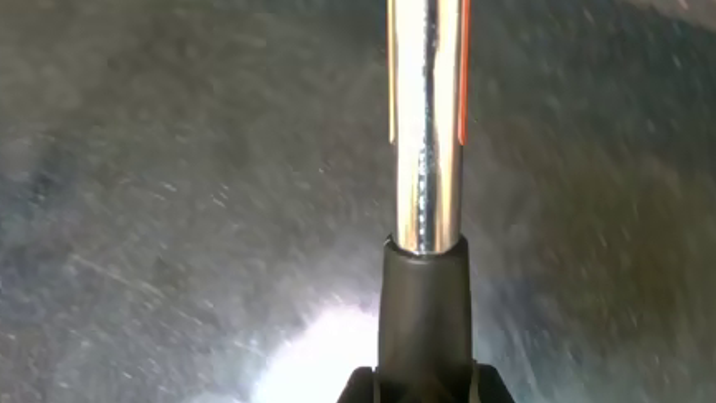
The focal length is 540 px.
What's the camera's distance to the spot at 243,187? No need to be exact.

340 millimetres

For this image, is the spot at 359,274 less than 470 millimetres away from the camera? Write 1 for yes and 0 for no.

1

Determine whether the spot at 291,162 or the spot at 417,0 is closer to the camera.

the spot at 417,0

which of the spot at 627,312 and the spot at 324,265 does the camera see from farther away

the spot at 324,265

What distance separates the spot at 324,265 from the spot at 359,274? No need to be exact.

22 millimetres

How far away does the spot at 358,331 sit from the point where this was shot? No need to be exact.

303 millimetres

